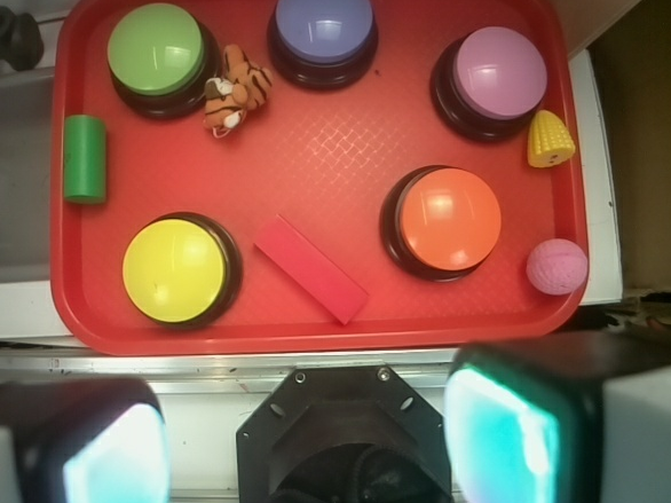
**depth of the spot at (276, 172)
a. 16.6 centimetres
b. 52.8 centimetres
c. 94.3 centimetres
d. 29.6 centimetres**
d. 29.6 centimetres

**How far is the yellow corn toy seen at (551, 139) from the red plastic tray seen at (317, 157)?
a. 17.8 centimetres
b. 28.1 centimetres
c. 44.2 centimetres**
a. 17.8 centimetres

**Can you tell how far the red plastic tray seen at (317, 157) is from the camera?
a. 14.3 centimetres
b. 29.9 centimetres
c. 20.7 centimetres
d. 43.3 centimetres**
b. 29.9 centimetres

**Distance from the small dimpled pink ball seen at (558, 266) to the orange dome button seen at (447, 222)?
a. 8.6 centimetres
b. 4.2 centimetres
c. 17.7 centimetres**
a. 8.6 centimetres

**If I'm looking through this camera, how far away is the spot at (125, 269)?
a. 25.4 centimetres
b. 53.8 centimetres
c. 113.9 centimetres**
a. 25.4 centimetres

**How much is the distance from the spot at (630, 80) to the spot at (263, 199)?
a. 61.8 centimetres
b. 8.7 centimetres
c. 32.1 centimetres
d. 16.7 centimetres**
c. 32.1 centimetres

**How far do you reckon the spot at (4, 322) is from the spot at (276, 172)?
a. 12.8 centimetres
b. 25.3 centimetres**
b. 25.3 centimetres

